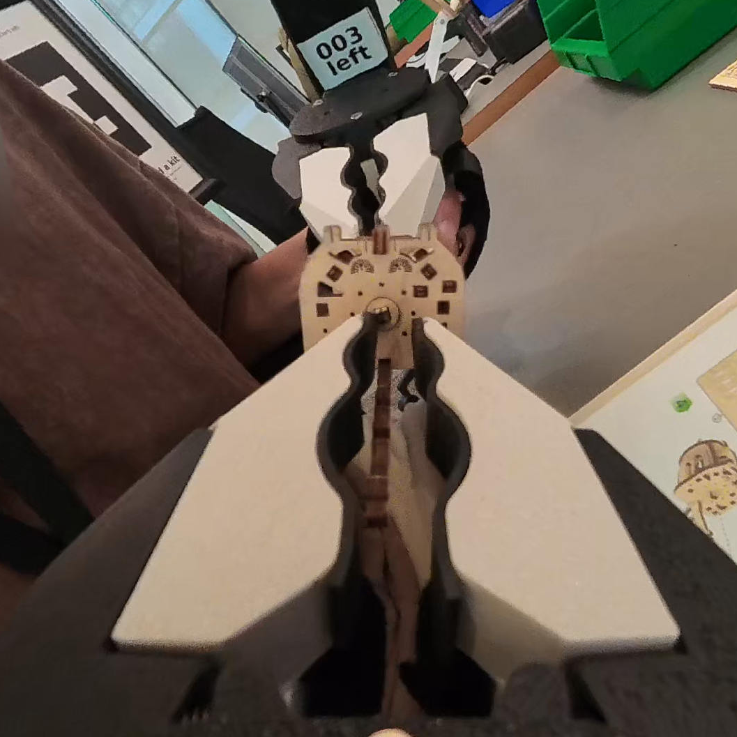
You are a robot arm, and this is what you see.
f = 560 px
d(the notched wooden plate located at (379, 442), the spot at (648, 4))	469 mm
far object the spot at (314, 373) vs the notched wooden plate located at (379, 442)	The notched wooden plate located at (379, 442)
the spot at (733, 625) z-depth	62 mm
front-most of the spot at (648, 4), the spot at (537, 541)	The spot at (537, 541)
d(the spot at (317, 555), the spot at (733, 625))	50 mm
